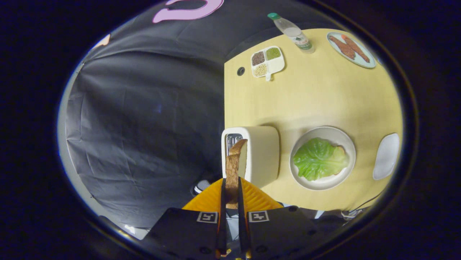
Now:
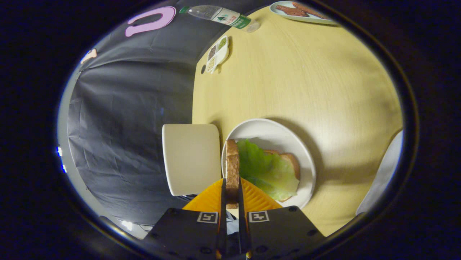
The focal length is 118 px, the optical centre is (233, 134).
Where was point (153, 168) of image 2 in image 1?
[172, 170]
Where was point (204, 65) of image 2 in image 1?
[243, 67]
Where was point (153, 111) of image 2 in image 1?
[175, 109]
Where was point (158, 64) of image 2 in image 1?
[180, 58]
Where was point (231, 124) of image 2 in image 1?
[291, 128]
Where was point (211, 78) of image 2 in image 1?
[259, 83]
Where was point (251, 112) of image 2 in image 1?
[313, 120]
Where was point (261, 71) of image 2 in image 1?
[320, 92]
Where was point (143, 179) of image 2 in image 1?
[159, 183]
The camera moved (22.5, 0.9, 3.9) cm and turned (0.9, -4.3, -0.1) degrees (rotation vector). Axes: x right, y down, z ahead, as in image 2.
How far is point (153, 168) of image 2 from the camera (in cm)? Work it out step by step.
Match in image 1: (172, 170)
Lens distortion: too large to triangulate
Estimated depth ~ 71.9 cm
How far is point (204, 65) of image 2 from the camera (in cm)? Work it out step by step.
Match in image 1: (243, 67)
Lens distortion: too large to triangulate
Estimated depth ~ 47.5 cm
